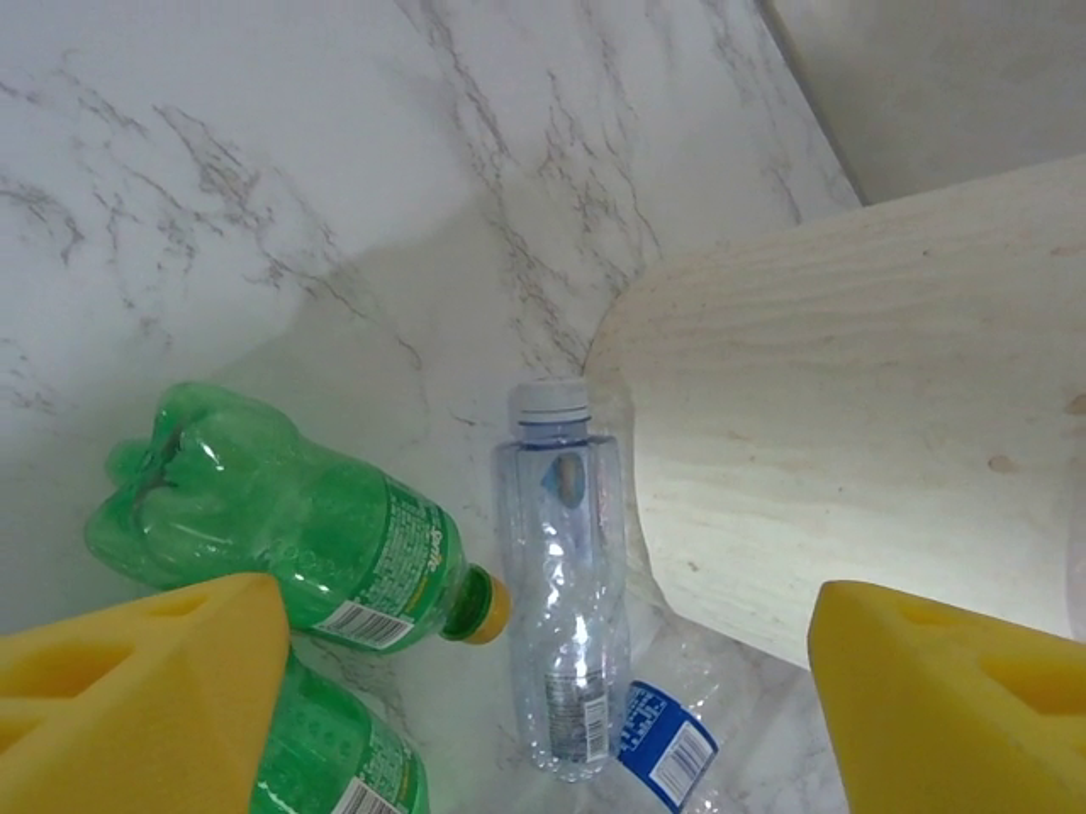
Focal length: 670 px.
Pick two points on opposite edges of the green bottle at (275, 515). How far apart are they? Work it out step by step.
Physical size ≈ 15.7 cm
Endpoints: (107, 461), (504, 590)
Size in pixels = √((504 - 107)² + (590 - 461)²) = 417 px
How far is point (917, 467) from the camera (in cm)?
20.9
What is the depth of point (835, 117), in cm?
54.4
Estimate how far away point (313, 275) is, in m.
0.26
